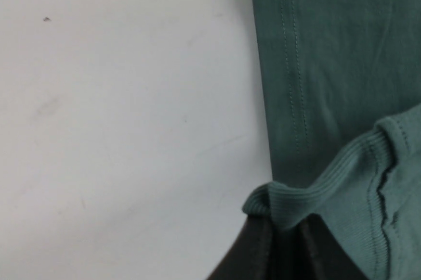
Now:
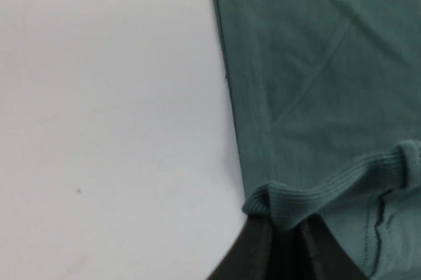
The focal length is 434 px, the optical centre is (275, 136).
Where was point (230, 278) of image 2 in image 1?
on the gripper
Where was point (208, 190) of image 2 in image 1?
[210, 29]
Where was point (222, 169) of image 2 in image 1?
[228, 2]
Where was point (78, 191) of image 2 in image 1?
[46, 23]
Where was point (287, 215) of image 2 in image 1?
on the gripper
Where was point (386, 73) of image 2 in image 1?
out of view
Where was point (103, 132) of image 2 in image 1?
out of view
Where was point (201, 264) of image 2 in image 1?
[201, 120]
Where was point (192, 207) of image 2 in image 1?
[190, 50]
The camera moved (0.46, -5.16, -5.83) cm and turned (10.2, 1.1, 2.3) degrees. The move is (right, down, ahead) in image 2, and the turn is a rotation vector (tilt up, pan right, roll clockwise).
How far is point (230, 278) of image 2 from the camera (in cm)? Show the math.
Same point in image 1: it moves with the camera, so can't triangulate
Depth ≈ 8.2 cm
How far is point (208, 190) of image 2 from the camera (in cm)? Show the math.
Same point in image 1: (210, 29)
Lens distortion: small
With the camera's turn undone = (210, 29) rotated by (-10.2, -1.1, -2.3) degrees = (201, 111)
Disparity in y = 111 - 190 = -79 px
Pixels from centre = 111 - 136 = -25 px
Depth = (focal length * move down - pixels from centre * move ahead) / disparity = (434 * (-5.16) - (-25) * (-5.83)) / (-79) = (-2239.44 - 145.75) / (-79) = -2385.19 / (-79) = 30.2 cm
